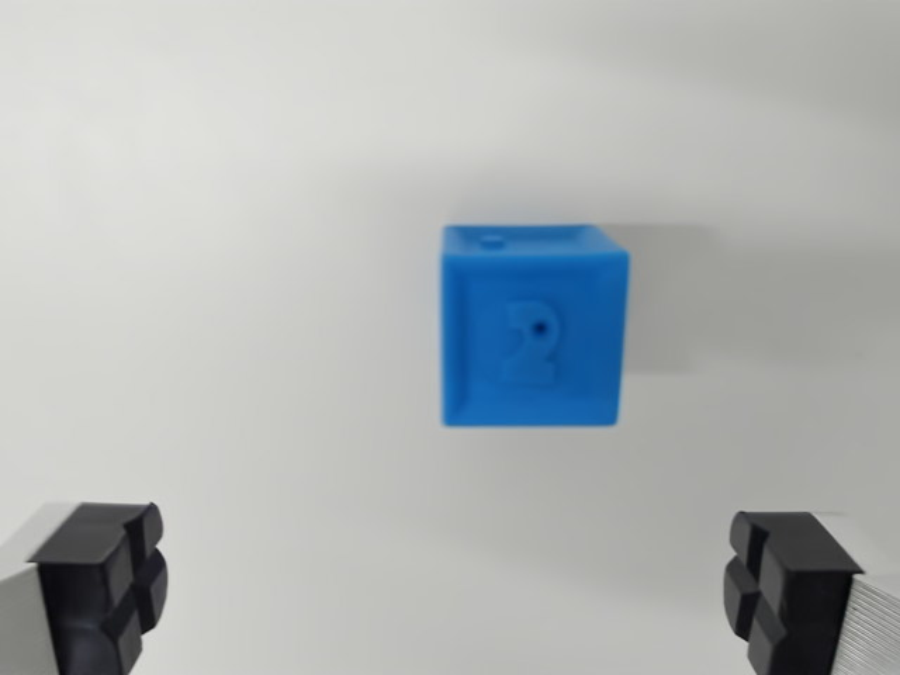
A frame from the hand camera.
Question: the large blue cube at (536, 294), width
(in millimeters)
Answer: 52 millimeters

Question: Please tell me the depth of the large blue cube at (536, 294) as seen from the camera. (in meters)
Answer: 0.205 meters

